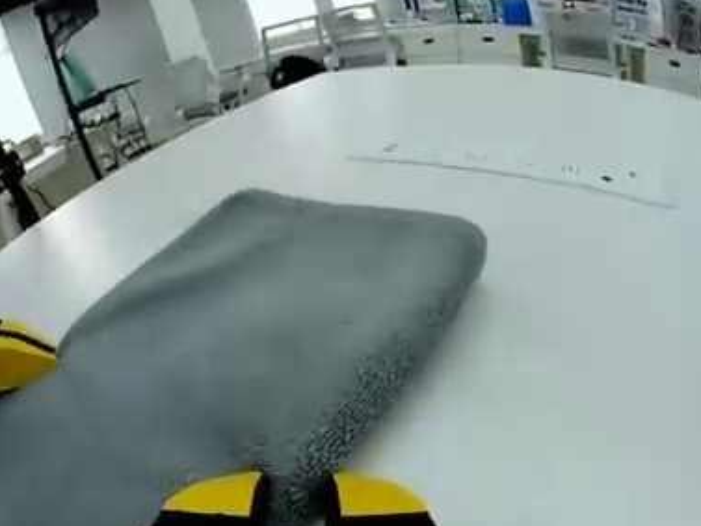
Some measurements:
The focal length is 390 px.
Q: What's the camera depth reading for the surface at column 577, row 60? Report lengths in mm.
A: 1883
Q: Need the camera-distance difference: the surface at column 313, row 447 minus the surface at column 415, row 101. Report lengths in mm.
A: -419
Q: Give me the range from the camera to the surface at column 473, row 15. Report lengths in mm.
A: 4740
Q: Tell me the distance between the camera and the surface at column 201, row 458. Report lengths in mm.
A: 112
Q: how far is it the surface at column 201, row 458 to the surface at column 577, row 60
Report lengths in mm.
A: 2646
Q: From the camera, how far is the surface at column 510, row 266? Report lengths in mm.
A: 201
